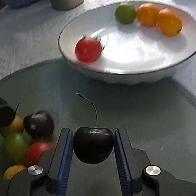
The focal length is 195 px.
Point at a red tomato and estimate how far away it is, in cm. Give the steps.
Position in the image: (87, 49)
Edges: (75, 48), (101, 51)
Span in pixels = √((101 - 75)² + (51 - 48)²) = 26 px
Actual span ≈ 3.1 cm
Distance = focal length × actual span / span in pixels = 195 × 3.1 / 26 = 23.2 cm
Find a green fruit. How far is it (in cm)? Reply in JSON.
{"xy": [14, 145], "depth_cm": 14.7}
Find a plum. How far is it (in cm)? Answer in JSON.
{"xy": [38, 124], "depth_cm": 16.2}
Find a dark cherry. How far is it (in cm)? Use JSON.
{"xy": [93, 145], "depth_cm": 11.7}
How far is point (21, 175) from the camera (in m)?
0.074
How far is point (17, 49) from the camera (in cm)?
30.7
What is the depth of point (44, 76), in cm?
24.0
